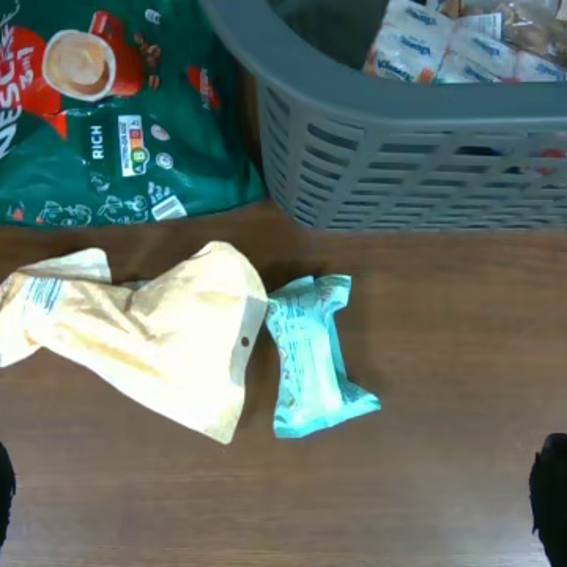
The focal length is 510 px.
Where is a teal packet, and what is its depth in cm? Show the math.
Position in the image: (312, 355)
Edges: (295, 280), (329, 427)
Span in the image = sqrt((329 - 295)**2 + (427 - 280)**2) = 151 px
True span ~ 11.5 cm
Distance from the camera = focal length * true span / span in the image = 510 * 11.5 / 151 = 38.8 cm
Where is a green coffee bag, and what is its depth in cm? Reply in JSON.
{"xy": [92, 103], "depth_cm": 36.4}
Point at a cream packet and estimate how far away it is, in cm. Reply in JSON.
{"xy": [155, 340], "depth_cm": 38.2}
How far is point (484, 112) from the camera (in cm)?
16.1
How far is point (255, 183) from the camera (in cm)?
42.4
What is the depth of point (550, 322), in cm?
45.0
